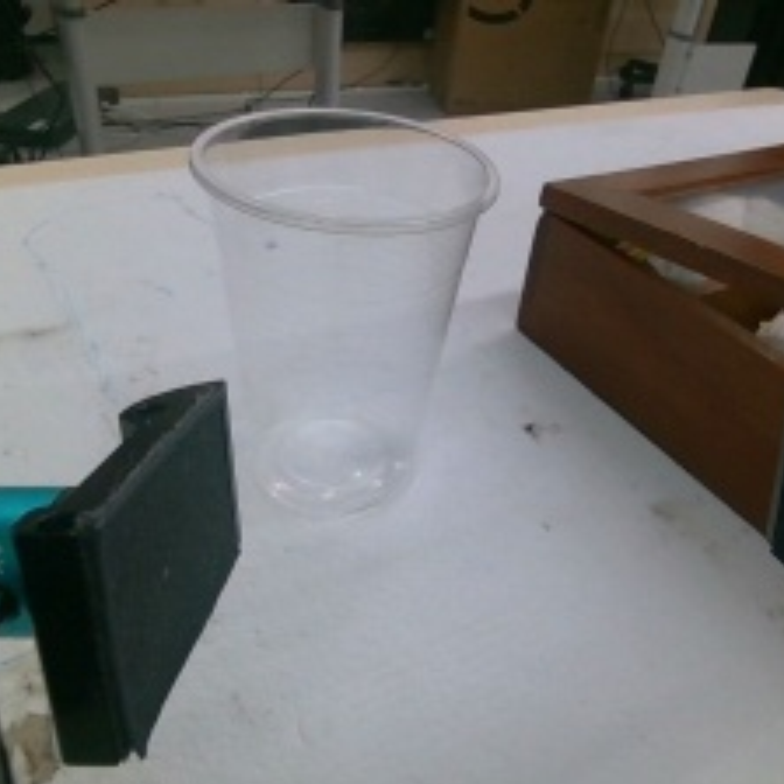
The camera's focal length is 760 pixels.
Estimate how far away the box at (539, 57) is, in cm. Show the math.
Real size ≈ 60.5 cm
Endpoints: (432, 57), (600, 57)
Size in pixels = 600 - 432 = 168 px
Distance = focal length * real size / size in pixels = 760 * 60.5 / 168 = 273.7 cm
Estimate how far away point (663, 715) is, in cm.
18.1
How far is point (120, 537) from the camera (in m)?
0.07
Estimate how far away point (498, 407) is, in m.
0.27
